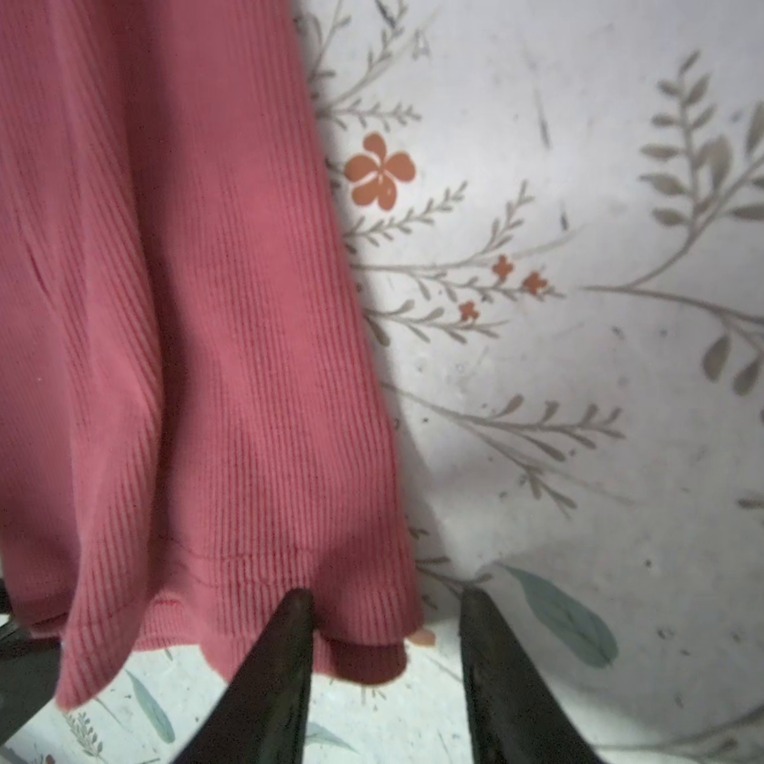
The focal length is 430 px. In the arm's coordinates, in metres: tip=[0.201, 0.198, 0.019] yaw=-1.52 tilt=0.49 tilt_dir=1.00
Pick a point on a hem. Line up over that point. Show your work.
Hem: pixel (369, 614)
Going straight down, the gripper lands at: (389, 617)
Error right in the picture: about -0.004 m
Error up in the picture: about -0.001 m
Picture right, in the arm's axes = (cos(yaw), sin(yaw)) = (cos(-1.52), sin(-1.52)) = (0.051, -0.999)
Picture up, in the arm's axes = (-sin(yaw), cos(yaw)) = (0.999, 0.051)
Move = error right * picture right + error up * picture up = -0.004 * (0.051, -0.999) + (-0.001) * (0.999, 0.051) = (-0.001, 0.004) m
New position = tip + move = (0.201, 0.198) + (-0.001, 0.004) = (0.200, 0.202) m
Distance to move = sqrt((-0.001)^2 + 0.004^2) = 0.004 m
Lined up before moving (within 0.02 m)? 0.004 < 0.02, so yes
